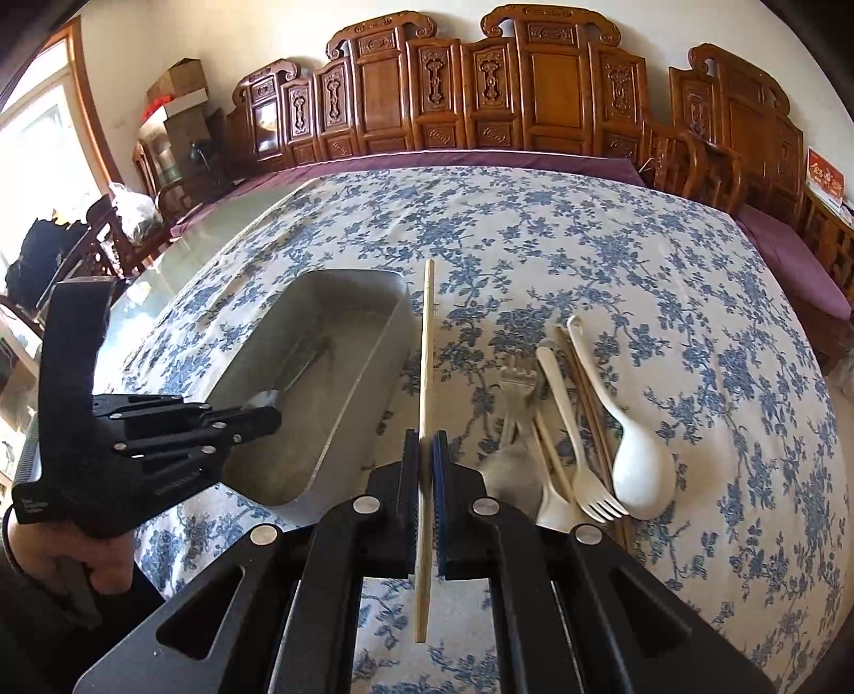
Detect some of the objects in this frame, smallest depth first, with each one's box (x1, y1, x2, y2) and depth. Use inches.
white plastic spoon: [567, 314, 676, 520], 6.4 in
white plastic fork: [536, 346, 628, 523], 7.0 in
metal fork: [499, 350, 537, 448], 9.3 in
grey metal tray: [208, 270, 415, 524], 11.8 in
carved wooden chair: [155, 172, 225, 227], 48.1 in

